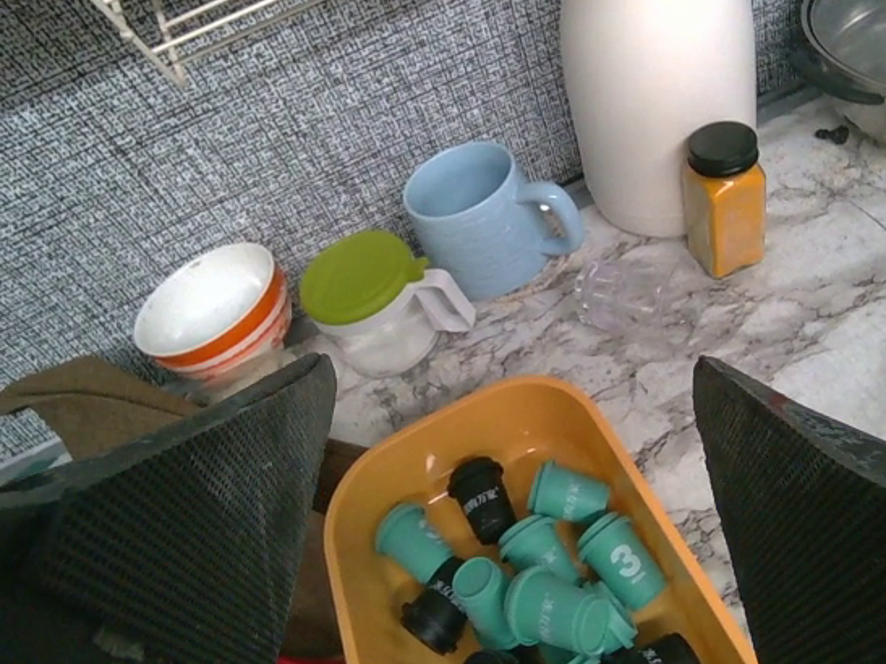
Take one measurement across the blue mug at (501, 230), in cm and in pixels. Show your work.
Physical span ≈ 12.3 cm
Opposite edges: (446, 151), (534, 277)
Span in pixels = √((534 - 446)² + (277 - 151)²) = 154 px
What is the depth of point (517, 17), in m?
0.505
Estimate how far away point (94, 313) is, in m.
0.524
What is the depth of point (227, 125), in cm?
47.5
